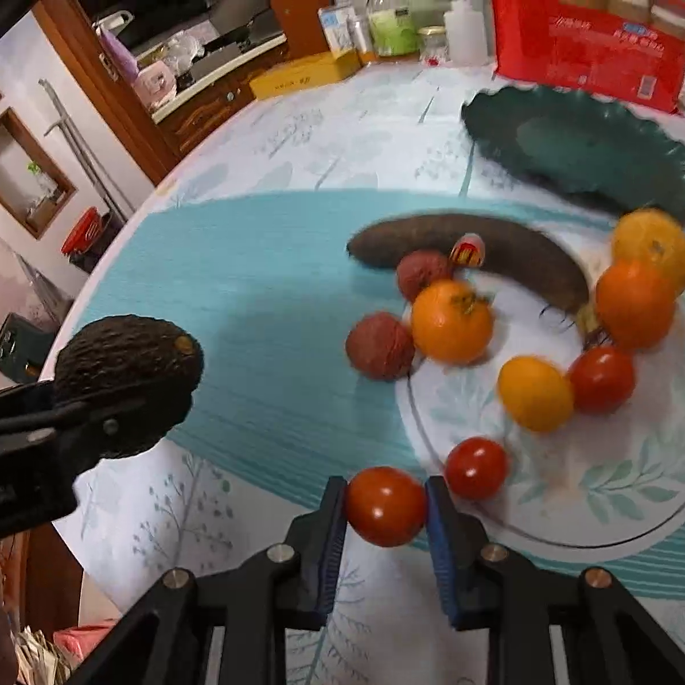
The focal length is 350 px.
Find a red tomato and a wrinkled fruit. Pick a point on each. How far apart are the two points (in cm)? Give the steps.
Red tomato: pixel (477, 462), depth ≈ 13.3 cm
Wrinkled fruit: pixel (378, 343), depth ≈ 15.6 cm
Difference across the image ≈ 6.3 cm
Depth difference = 15.6 - 13.3 = 2.3 cm
Distance = sqrt(difference across the image^2 + depth difference^2) = sqrt(6.3^2 + 2.3^2) = 6.7 cm
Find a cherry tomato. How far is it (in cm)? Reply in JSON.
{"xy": [385, 503], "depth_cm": 10.5}
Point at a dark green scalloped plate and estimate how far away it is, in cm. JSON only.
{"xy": [570, 138], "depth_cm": 22.7}
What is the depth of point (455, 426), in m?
0.163
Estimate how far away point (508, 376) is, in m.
0.142
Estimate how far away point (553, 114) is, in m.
0.249
